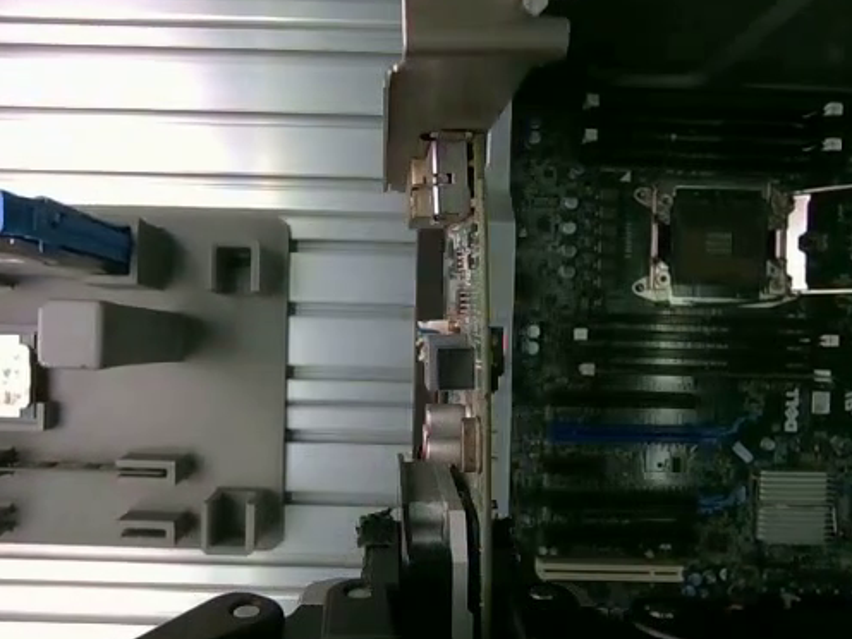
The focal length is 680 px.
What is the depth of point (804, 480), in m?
0.404
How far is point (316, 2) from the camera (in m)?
0.425
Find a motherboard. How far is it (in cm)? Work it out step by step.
Location: (732, 404)
Edges: (731, 91), (731, 598)
Apparent span = 598 - 91 = 507 px
True span ~ 30.9 cm
Distance from the camera = focal length * true span / apparent span = 680 * 30.9 / 507 = 41.4 cm
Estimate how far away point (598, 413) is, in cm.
40.7
